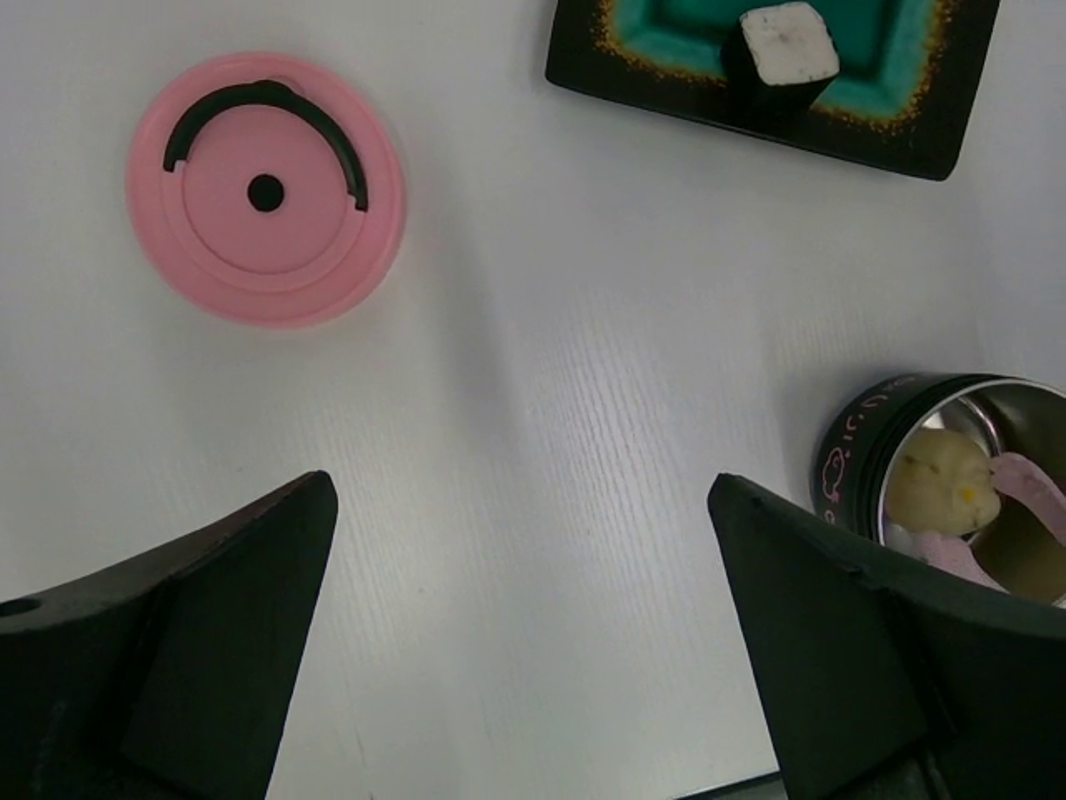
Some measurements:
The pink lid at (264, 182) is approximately 0.121 m in width.
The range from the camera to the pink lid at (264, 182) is 0.293 m.
